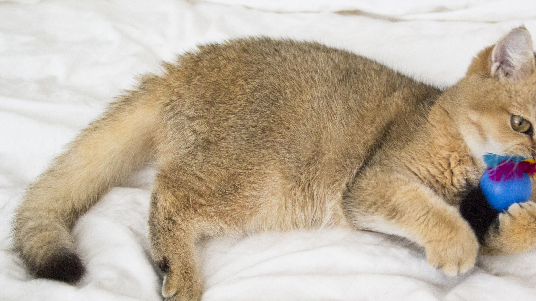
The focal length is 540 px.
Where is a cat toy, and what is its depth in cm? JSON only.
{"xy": [497, 190], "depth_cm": 37.6}
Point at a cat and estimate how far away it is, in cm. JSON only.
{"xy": [311, 154], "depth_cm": 41.1}
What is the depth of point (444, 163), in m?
0.401
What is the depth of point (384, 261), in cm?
37.3
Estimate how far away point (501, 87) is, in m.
0.389
